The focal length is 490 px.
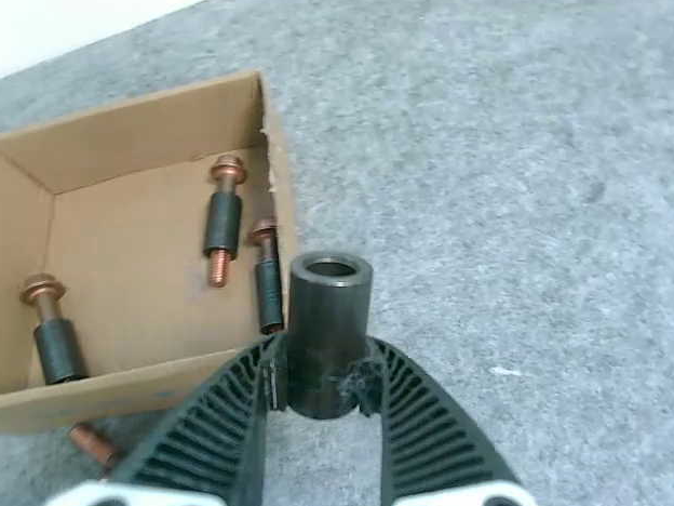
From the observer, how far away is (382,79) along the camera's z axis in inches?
11.98

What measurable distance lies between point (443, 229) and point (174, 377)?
14.5 cm

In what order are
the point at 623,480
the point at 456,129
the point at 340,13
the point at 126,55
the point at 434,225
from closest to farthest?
the point at 623,480 < the point at 434,225 < the point at 456,129 < the point at 340,13 < the point at 126,55

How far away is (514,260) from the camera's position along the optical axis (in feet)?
0.774

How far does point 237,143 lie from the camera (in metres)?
0.295

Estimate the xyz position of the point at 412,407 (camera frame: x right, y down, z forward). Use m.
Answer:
(0.015, 0.031, 0.098)

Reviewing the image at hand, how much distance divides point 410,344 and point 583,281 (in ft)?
0.280

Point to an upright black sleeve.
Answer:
(329, 320)

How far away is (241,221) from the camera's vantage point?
0.273 meters

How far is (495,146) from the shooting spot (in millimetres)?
266

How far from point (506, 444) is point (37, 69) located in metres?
0.412

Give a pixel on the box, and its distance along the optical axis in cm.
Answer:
[157,124], 27.5 cm

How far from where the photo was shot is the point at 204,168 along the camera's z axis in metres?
0.299

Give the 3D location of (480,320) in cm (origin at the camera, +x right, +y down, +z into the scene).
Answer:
(6.7, 3.2, 22.7)

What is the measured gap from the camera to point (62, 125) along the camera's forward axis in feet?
0.875

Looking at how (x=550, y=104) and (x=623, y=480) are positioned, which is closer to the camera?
(x=623, y=480)

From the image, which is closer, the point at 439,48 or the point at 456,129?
the point at 456,129

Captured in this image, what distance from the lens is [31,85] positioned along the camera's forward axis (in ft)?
1.219

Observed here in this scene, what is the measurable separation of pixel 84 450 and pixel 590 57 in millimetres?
338
